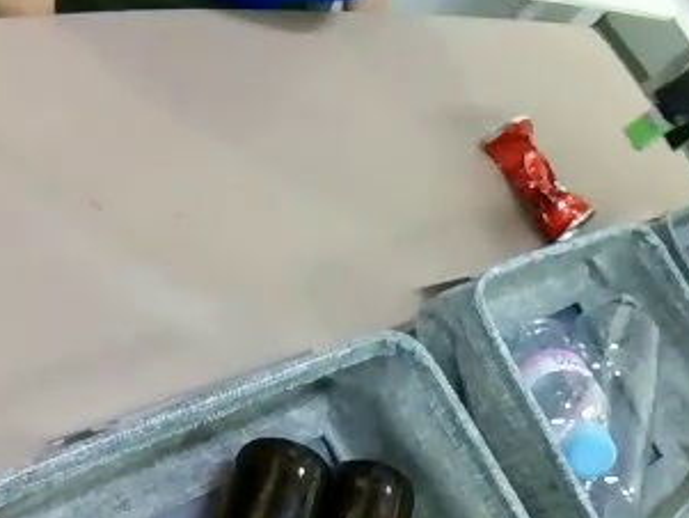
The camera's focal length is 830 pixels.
- Which sits closer to the camera, the surface at (x=72, y=115) or the surface at (x=635, y=46), in this frame?
- The surface at (x=72, y=115)
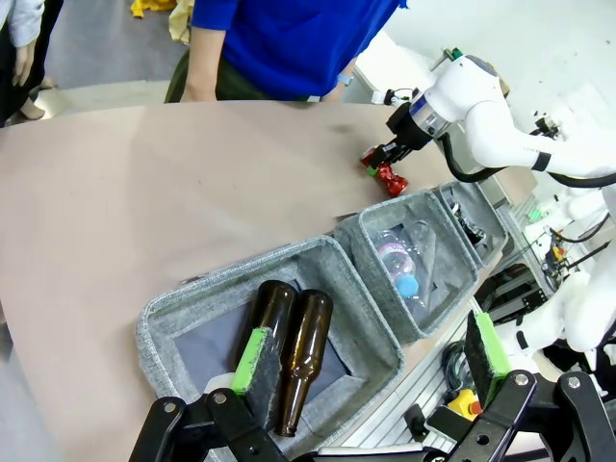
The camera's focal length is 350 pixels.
- Which sits closer to the camera, the surface at (x=355, y=291) or the surface at (x=445, y=389), in this frame?
- The surface at (x=355, y=291)
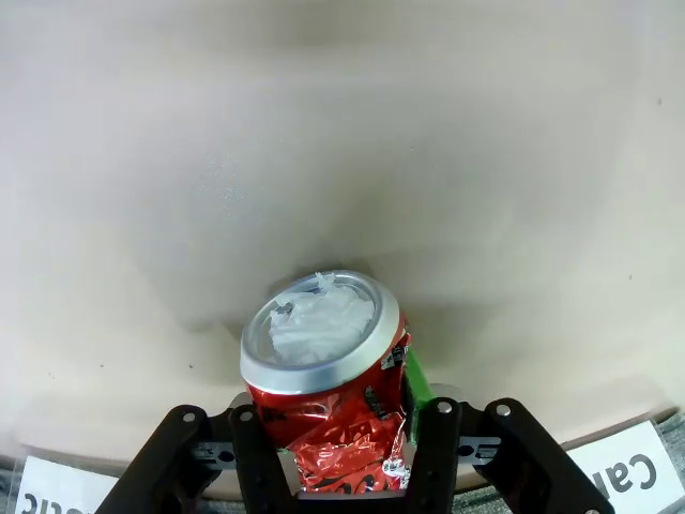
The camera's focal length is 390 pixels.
- Which sits closer to the camera, the surface at (x=287, y=417) or the surface at (x=630, y=451), in this frame?
- The surface at (x=287, y=417)
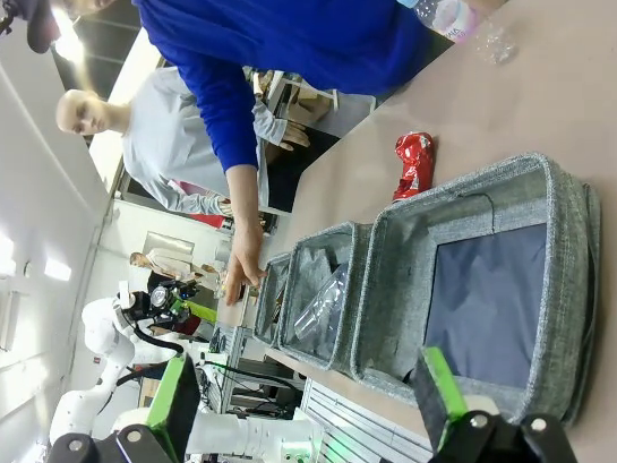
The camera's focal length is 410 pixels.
- Which sits closer to the camera, the surface at (x=70, y=74) or the surface at (x=27, y=103), in this frame?
- The surface at (x=27, y=103)
